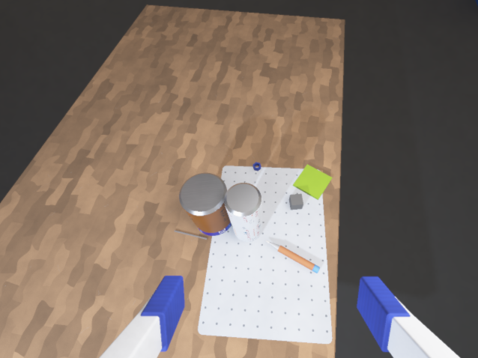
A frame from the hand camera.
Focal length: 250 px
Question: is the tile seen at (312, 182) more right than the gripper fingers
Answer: Yes.

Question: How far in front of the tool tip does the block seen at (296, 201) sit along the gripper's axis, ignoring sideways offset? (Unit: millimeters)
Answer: 327 mm.

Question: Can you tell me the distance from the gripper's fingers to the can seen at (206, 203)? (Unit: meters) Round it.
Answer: 0.25 m.

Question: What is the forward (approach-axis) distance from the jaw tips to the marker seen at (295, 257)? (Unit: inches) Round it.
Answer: 11 in.

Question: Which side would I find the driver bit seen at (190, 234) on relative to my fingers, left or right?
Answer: Left.

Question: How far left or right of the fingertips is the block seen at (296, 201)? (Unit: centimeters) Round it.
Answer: 7 cm to the right.

